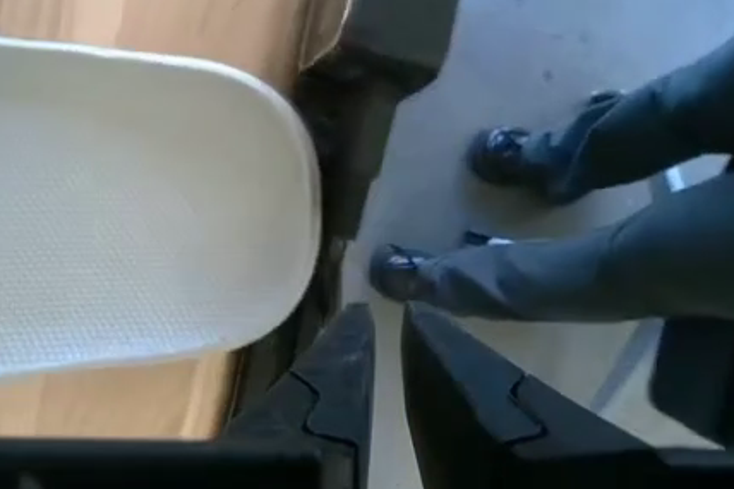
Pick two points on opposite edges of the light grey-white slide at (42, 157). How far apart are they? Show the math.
Physical size ~ 8.8 cm
Edge pixels: (42, 43), (42, 369)
Size in the image = 369 - 43 = 326 px
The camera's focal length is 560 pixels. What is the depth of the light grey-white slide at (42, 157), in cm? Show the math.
Depth = focal length * physical size / size in the image = 560 * 8.8 / 326 = 15.1 cm
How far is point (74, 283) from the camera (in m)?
0.153
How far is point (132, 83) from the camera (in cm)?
15.1
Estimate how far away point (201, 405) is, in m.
0.171
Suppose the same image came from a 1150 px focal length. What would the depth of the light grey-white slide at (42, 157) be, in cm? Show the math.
Depth = focal length * physical size / size in the image = 1150 * 8.8 / 326 = 31.0 cm
